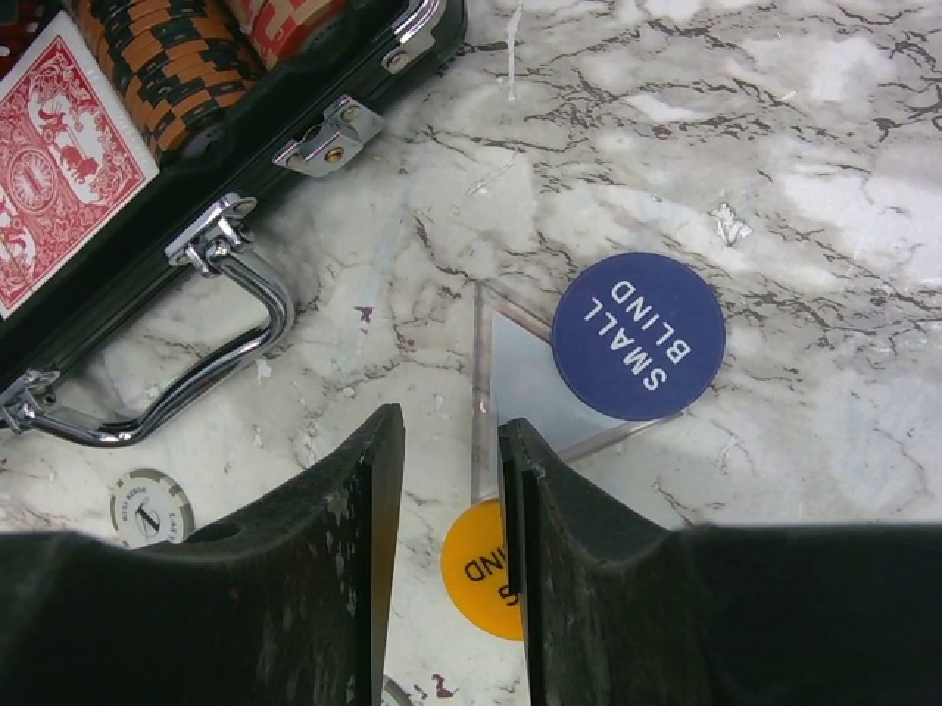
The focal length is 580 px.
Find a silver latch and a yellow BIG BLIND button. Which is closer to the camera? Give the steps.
Silver latch: at (334, 140), depth ≈ 15.4 cm
Yellow BIG BLIND button: at (473, 550), depth ≈ 19.2 cm
Compare the depths: 15.4 < 19.2
Closer: silver latch
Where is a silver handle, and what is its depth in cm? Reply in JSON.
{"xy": [214, 243], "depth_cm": 17.0}
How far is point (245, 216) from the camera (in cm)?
18.3
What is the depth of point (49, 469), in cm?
24.8
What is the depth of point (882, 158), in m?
0.146
